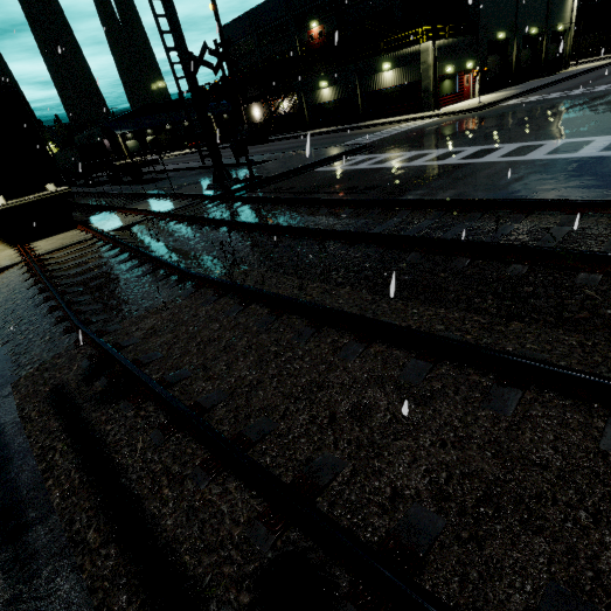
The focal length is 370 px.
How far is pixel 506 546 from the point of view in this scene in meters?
2.03

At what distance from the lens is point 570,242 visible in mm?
5344

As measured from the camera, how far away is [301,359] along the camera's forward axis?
14.0 feet

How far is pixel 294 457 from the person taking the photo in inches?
118

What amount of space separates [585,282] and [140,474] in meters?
5.17

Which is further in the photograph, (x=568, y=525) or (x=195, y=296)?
(x=195, y=296)

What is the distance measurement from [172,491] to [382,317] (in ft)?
9.83

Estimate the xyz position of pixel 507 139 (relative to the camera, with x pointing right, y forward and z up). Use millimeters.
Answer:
(7999, 14869, 6505)

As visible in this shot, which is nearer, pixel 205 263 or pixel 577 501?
pixel 577 501

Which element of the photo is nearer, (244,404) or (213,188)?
(244,404)

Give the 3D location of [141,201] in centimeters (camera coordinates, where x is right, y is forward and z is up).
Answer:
(-790, 1890, 497)

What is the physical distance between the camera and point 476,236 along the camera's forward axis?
6326mm

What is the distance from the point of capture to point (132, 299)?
7.38 meters

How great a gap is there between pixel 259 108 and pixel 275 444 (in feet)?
218

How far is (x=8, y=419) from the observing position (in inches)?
187

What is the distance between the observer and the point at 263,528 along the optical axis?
8.03ft

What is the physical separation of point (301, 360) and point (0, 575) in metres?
3.05

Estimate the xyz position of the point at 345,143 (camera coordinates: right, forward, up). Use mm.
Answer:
(2799, 26592, 11153)

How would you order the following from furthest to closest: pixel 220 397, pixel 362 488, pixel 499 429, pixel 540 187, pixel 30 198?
pixel 30 198 → pixel 540 187 → pixel 220 397 → pixel 499 429 → pixel 362 488

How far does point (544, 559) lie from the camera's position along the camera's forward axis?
1.93 metres

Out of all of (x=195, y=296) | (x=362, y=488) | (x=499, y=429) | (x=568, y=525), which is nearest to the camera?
(x=568, y=525)

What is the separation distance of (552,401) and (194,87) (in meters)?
16.5

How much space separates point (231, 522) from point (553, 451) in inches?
91.4
